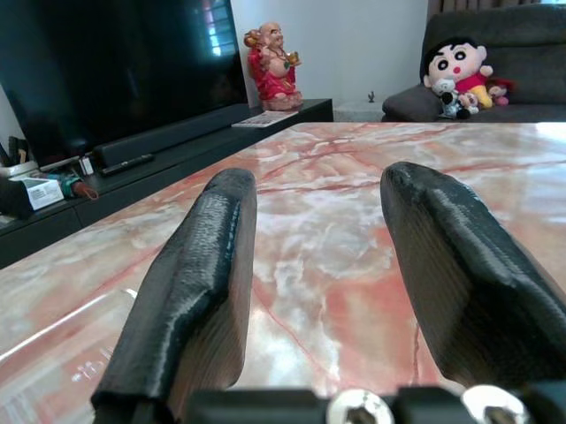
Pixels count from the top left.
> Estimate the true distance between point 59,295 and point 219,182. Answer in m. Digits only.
0.286
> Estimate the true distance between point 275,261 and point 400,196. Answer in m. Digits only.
0.216
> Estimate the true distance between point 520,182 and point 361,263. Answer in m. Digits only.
0.214
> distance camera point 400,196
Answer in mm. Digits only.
81
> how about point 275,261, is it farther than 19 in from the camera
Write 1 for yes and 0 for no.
0
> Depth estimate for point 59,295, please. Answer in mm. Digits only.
294
